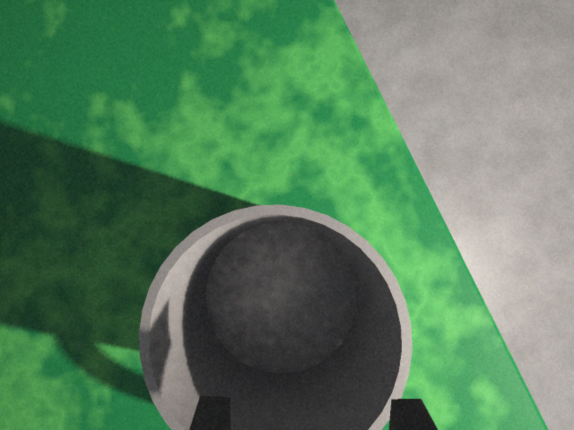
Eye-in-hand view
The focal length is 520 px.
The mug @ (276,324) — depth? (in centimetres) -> about 26.0 centimetres
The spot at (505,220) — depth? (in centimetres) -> about 88.7 centimetres
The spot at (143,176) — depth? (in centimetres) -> about 26.7 centimetres
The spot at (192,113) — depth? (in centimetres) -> about 26.8 centimetres
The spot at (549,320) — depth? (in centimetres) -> about 88.1 centimetres
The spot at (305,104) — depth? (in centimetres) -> about 26.8 centimetres
